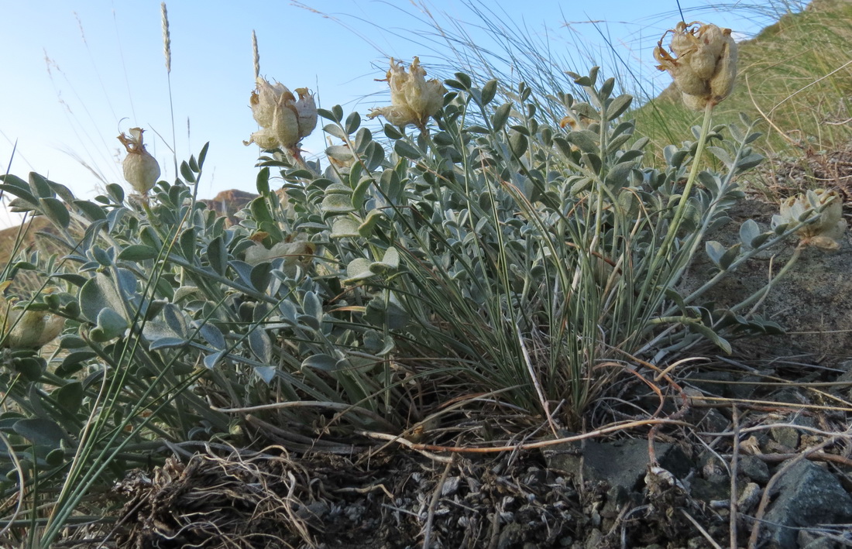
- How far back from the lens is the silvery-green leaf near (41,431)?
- About 30.1 cm.
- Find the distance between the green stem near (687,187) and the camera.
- About 31.5 cm.
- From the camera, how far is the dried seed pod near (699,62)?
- About 30.2 cm.
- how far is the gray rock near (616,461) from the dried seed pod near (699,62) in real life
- About 14.4 cm.
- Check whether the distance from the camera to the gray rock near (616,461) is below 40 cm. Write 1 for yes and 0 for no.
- 1
